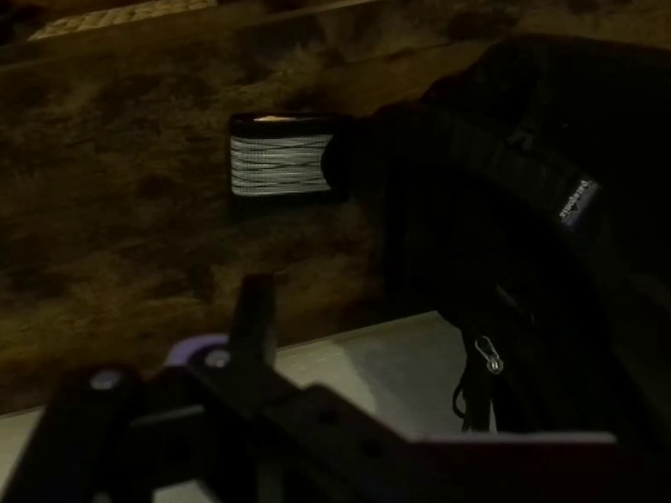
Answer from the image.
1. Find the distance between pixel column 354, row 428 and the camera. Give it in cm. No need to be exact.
9 cm
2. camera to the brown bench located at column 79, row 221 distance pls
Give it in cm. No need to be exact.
60 cm
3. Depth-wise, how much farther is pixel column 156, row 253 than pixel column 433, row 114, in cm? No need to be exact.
9 cm
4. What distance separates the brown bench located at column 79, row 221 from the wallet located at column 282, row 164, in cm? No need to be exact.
20 cm
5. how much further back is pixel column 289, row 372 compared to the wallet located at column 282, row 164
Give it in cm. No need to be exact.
10 cm
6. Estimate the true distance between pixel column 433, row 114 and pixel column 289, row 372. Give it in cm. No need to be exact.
34 cm
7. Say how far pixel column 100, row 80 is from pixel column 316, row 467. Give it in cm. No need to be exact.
54 cm
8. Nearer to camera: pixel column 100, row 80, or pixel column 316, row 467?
Pixel column 316, row 467
